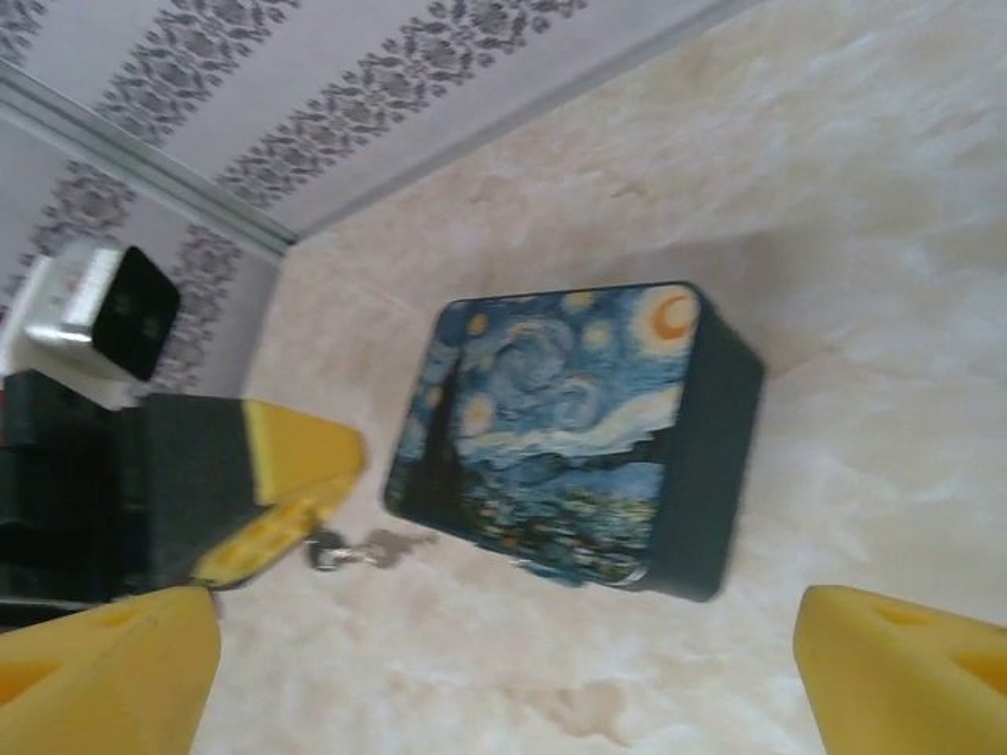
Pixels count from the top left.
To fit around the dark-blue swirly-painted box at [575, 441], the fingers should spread 181 mm.
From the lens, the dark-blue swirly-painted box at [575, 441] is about 270 mm away.
